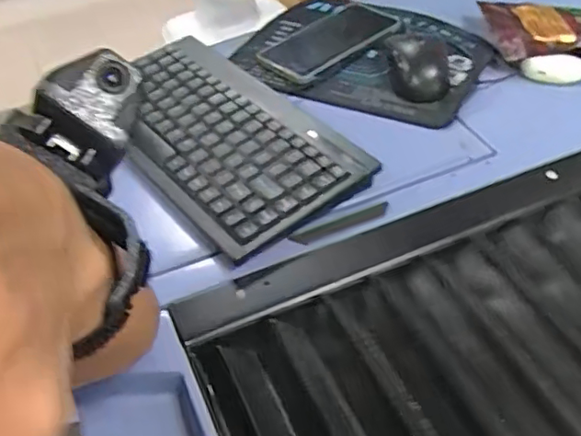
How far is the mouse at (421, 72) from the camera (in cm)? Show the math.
Edges: (417, 33), (417, 103)
True size ≈ 7.1 cm
Apparent size = 103 - 33 = 70 px
Focal length ≈ 600 px
Distance from the camera = focal length × true size / apparent size = 600 × 7.1 / 70 = 60.9 cm
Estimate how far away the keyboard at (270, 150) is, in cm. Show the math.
Edges: (137, 59), (340, 201)
True size ≈ 22.4 cm
Apparent size = √((340 - 137)² + (201 - 59)²) = 248 px
Distance from the camera = focal length × true size / apparent size = 600 × 22.4 / 248 = 54.2 cm
